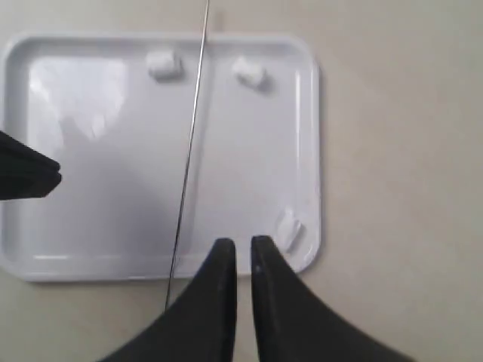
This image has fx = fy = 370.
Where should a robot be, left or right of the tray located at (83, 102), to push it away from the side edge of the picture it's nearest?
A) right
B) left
B)

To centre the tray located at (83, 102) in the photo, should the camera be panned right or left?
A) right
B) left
B)

